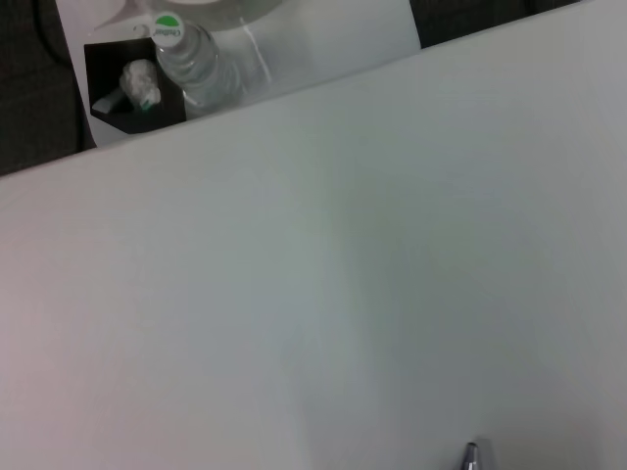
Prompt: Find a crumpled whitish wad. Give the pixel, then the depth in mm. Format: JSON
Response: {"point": [139, 80], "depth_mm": 641}

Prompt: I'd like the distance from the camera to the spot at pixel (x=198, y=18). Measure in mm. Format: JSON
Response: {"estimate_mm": 640}

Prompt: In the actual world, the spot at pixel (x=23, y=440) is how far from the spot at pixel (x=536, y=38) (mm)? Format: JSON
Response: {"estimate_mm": 205}

